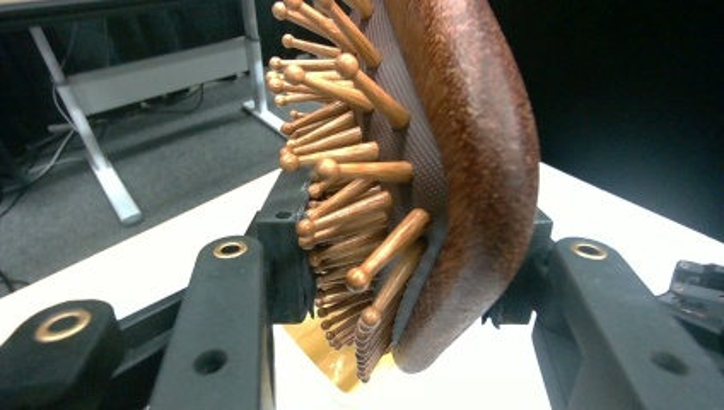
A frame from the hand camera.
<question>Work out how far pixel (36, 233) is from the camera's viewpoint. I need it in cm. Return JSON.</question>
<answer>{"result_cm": 123}</answer>
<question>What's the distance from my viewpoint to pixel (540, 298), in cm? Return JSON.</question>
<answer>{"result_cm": 8}</answer>
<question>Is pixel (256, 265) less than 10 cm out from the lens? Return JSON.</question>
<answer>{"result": true}</answer>
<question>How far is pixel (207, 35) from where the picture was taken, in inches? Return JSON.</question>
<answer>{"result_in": 69}</answer>
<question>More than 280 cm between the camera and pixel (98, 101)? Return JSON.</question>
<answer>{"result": false}</answer>
